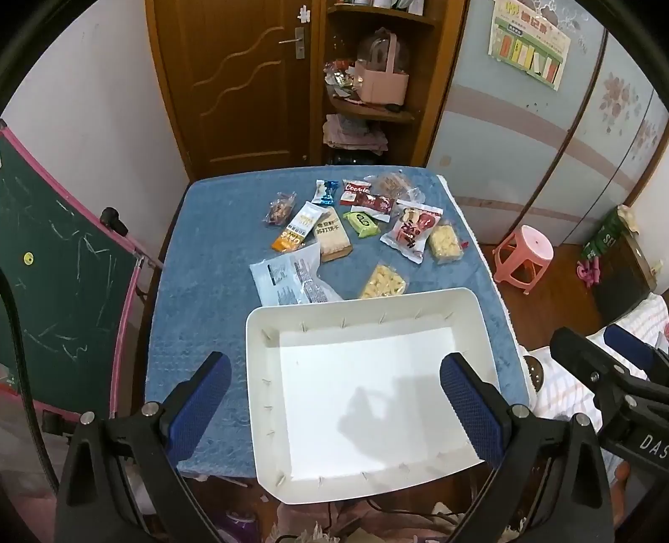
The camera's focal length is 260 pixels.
Prompt: What's the camera depth reading for the spot at pixel (392, 146) (mm)? Number only.
Response: 1109

Prompt: What's the camera depth reading for the spot at pixel (507, 185) (mm)? Number only.
Response: 1041

Prompt: What's the camera depth reading for the spot at pixel (511, 143) (mm)? Number only.
Response: 820

